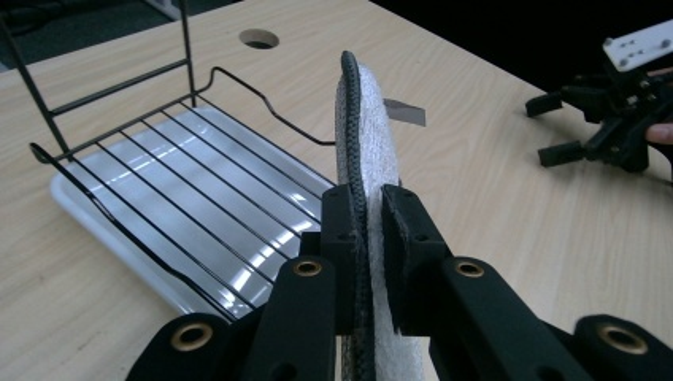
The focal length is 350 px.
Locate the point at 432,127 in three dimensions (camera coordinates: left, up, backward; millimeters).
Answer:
(-110, 72, -396)

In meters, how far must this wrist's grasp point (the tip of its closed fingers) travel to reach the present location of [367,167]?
0.016

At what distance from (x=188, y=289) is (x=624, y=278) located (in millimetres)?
370

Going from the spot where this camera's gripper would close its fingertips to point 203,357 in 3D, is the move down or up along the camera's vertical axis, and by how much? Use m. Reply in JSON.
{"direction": "down", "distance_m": 0.018}

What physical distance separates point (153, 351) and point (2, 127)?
0.328 m

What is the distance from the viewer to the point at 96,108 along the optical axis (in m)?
0.304

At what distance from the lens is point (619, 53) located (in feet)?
1.115

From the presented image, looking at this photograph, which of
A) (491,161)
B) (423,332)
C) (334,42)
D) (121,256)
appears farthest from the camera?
(334,42)

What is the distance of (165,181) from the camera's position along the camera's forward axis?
263 millimetres

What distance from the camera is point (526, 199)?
0.353 metres

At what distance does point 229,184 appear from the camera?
0.902 feet

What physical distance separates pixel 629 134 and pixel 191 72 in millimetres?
416

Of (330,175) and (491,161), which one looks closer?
(330,175)

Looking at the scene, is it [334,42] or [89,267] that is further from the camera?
[334,42]

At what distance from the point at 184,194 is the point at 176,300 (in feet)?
0.309

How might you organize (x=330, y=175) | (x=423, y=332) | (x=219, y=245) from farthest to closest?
(x=330, y=175) > (x=219, y=245) > (x=423, y=332)

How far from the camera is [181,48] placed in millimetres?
386

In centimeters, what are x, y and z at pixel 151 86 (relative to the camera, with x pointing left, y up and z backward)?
(18.1, 10.2, -33.6)

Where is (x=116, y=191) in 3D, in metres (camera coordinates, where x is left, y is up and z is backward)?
(0.157, 0.000, -0.245)

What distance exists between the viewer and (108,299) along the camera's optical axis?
20.9cm

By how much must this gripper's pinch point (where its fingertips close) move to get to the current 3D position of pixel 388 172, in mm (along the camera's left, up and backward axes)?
(-9, 14, -14)

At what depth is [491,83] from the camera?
1.627 feet

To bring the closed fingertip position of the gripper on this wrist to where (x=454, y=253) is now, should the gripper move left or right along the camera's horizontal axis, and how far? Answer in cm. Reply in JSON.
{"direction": "right", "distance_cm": 8.9}

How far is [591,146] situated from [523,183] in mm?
76

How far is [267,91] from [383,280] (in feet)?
1.057

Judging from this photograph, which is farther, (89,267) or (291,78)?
(291,78)

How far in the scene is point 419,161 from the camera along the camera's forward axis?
1.159ft
